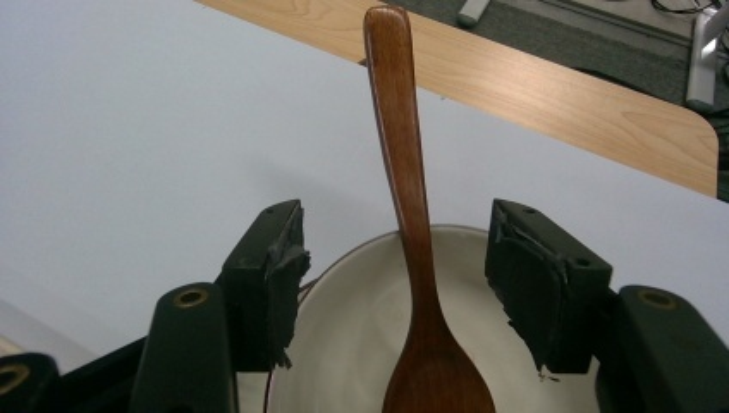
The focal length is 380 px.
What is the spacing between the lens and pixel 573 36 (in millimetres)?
1182

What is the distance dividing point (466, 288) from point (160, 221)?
169mm

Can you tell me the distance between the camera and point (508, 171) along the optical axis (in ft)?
0.751

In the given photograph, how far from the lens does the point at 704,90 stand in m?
1.064

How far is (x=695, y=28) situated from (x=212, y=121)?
159.6 centimetres

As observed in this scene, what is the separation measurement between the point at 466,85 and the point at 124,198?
0.804 ft

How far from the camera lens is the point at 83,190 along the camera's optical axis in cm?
21.6

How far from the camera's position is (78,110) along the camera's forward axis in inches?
9.51

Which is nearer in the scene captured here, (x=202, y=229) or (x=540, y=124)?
(x=202, y=229)

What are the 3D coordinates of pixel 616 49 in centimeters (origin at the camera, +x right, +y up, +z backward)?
(79.6, 49.5, -116.8)

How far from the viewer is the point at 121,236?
0.204 metres

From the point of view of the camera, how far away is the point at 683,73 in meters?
1.134

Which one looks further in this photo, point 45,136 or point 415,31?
point 415,31

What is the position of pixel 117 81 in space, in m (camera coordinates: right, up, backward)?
(-0.168, 0.085, -0.254)

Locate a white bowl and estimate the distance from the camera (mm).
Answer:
[353,327], 151 mm

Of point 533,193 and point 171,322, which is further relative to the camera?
point 533,193

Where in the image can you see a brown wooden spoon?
(410, 198)

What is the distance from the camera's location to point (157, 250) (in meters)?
0.202

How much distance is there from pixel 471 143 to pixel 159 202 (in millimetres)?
192
